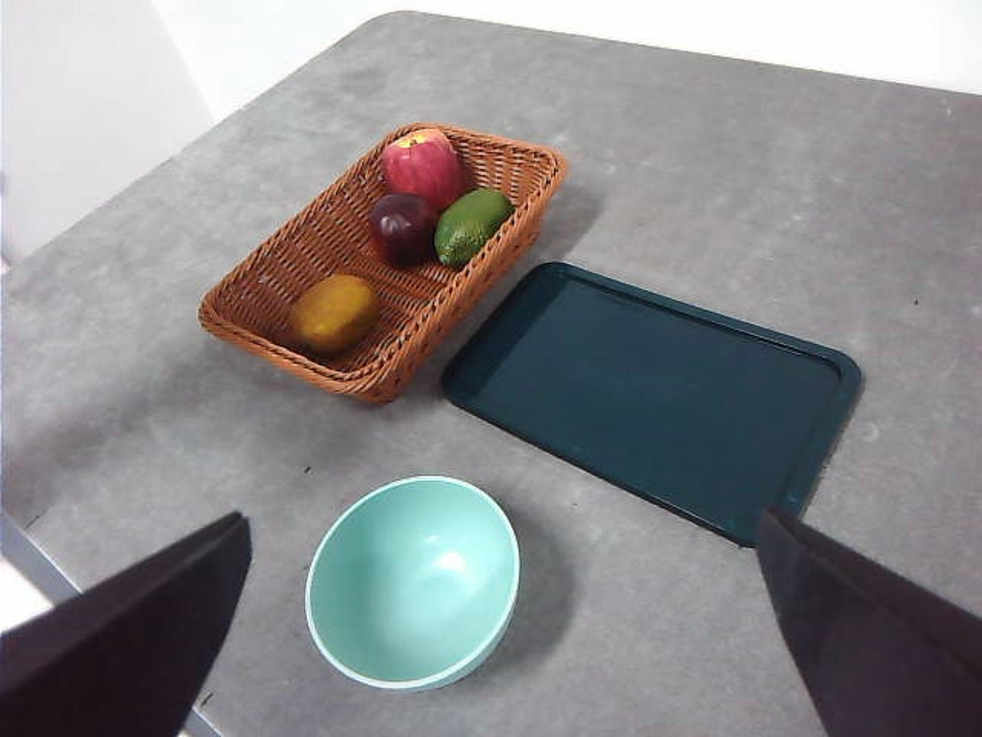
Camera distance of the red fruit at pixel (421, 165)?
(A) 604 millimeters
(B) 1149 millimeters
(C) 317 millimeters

(A)

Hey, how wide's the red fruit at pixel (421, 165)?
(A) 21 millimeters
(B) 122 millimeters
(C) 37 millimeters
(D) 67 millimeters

(D)

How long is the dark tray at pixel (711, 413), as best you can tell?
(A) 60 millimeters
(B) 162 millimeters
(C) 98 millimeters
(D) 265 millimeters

(D)

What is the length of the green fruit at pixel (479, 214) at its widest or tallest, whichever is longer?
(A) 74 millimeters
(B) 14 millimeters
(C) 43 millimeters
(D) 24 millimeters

(A)

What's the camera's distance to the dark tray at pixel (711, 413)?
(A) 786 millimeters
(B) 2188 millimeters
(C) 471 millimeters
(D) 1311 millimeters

(C)

